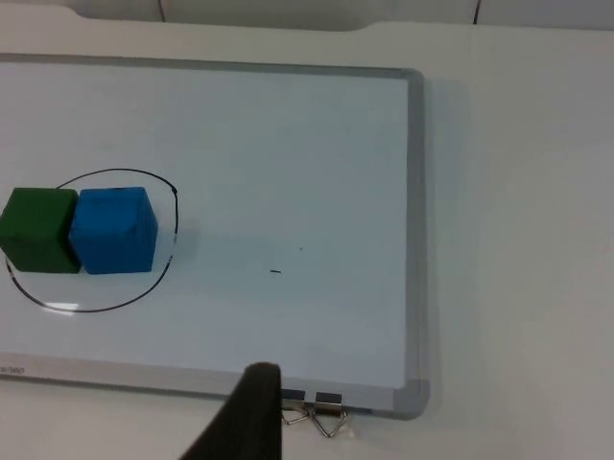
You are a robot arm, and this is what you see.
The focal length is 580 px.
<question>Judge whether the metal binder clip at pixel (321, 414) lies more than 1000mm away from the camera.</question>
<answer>No</answer>
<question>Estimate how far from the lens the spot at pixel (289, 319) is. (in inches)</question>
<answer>Roughly 17.2in from the viewpoint.</answer>
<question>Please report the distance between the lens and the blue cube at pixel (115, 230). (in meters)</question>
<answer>Close to 0.432m.</answer>
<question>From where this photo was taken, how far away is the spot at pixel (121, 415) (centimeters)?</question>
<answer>It's about 40.2cm away.</answer>
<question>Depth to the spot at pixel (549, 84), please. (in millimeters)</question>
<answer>Maybe 609mm.</answer>
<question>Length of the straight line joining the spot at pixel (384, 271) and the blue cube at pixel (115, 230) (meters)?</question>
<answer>My estimate is 0.207m.</answer>
